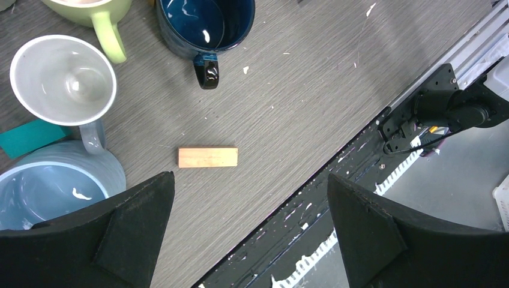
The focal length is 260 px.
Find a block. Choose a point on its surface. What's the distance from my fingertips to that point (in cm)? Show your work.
Where the fingertips would meet: at (249, 176), depth: about 14.9 cm
Block: at (197, 157), depth: about 32.0 cm
Ahead = object depth - fingertip depth = 32.0 - 14.9 = 17.1 cm
Right of the fingertips: about -6.8 cm
Down from the fingertips: about -0.3 cm
Straight-line distance = sqrt(ahead^2 + right^2 + down^2) = sqrt(17.1^2 + (-6.8)^2 + (-0.3)^2) = 18.4 cm
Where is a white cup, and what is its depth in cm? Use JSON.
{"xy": [62, 74], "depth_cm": 25.2}
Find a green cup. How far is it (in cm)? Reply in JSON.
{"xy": [98, 14], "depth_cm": 19.8}
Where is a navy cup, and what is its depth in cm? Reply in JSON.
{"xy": [206, 25], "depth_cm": 31.0}
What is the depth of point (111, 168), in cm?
26.1
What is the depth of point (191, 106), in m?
0.323
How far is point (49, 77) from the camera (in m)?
0.225
